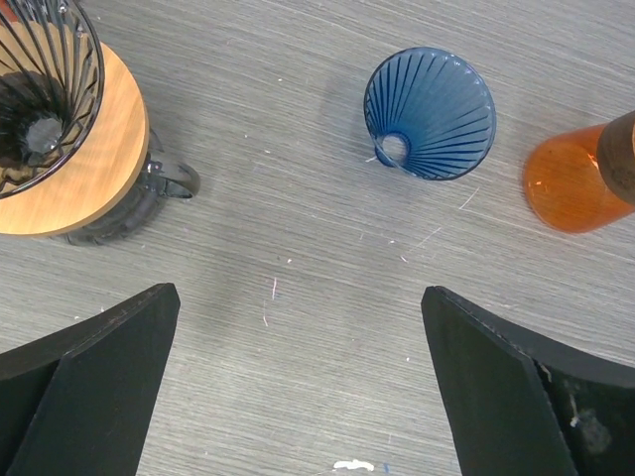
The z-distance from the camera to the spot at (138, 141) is 9 in.
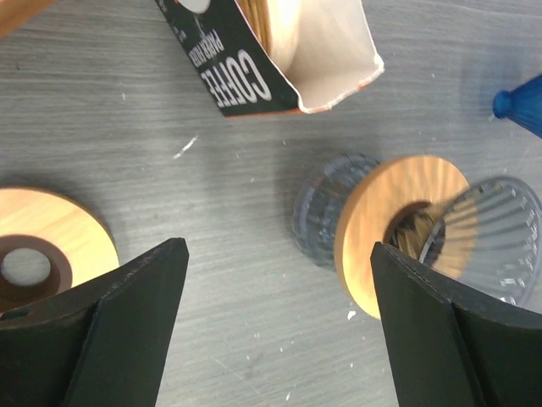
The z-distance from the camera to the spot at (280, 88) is 7 in.
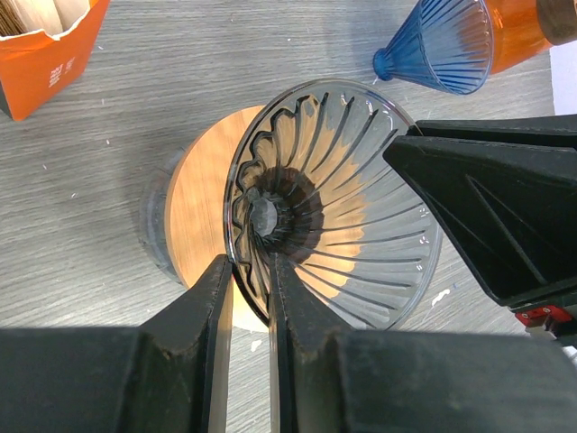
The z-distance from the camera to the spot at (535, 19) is 16 in.
